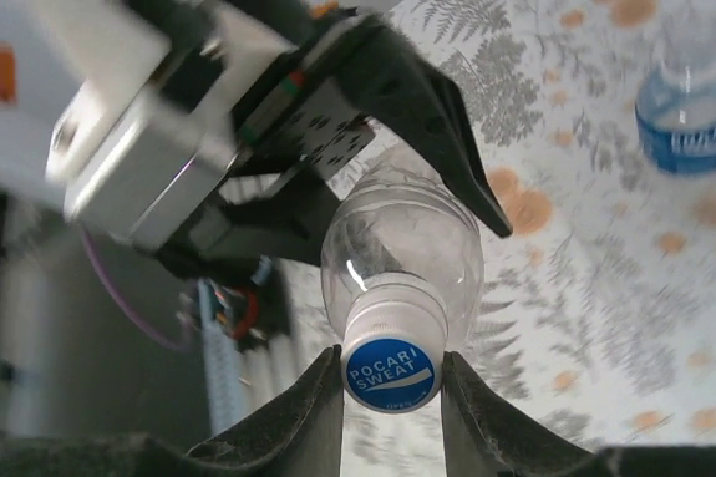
[request] If the arm swaps the places of the cap at (390, 368) and the blue label at (692, 145), which way does the blue label at (692, 145) travel in the image, right or left?
[reply] left
[request] Which of the image's two halves, left or right, should you print if you want the blue label at (692, 145) out of the print?
[reply] left
[request] Is the sign of range_to(the cap at (390, 368)) minus range_to(the blue label at (692, 145)) negative or positive?
[reply] negative
[request] Which of the blue label at (692, 145) or the cap at (390, 368) could the wrist camera touch with a shorter straight move?
[reply] the cap
